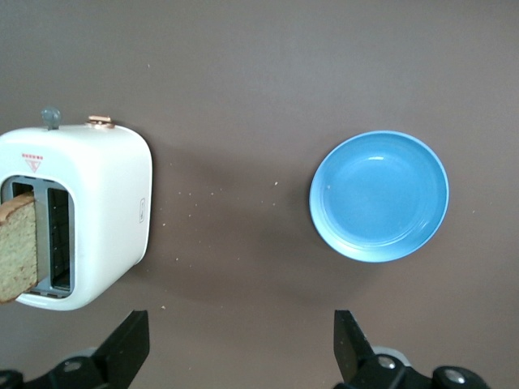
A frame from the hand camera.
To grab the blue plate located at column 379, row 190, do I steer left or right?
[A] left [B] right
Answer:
[B] right
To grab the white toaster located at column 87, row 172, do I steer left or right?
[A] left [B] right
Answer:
[A] left
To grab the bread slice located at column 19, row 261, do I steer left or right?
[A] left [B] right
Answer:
[A] left
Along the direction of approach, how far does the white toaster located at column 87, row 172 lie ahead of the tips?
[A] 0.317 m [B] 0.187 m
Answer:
[B] 0.187 m
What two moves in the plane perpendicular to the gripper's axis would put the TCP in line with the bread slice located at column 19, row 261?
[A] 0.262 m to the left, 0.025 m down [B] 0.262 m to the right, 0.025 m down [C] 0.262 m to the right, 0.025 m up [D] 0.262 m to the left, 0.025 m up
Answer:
[A] 0.262 m to the left, 0.025 m down
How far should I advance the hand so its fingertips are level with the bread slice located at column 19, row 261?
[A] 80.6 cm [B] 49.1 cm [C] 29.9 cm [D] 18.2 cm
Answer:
[D] 18.2 cm
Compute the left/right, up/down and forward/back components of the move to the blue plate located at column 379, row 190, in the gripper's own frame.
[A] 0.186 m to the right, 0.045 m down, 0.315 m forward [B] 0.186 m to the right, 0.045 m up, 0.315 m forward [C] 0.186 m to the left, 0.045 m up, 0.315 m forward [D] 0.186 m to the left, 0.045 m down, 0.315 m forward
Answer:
[B] 0.186 m to the right, 0.045 m up, 0.315 m forward
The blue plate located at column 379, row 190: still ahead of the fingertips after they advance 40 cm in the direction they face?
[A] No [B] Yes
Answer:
[A] No
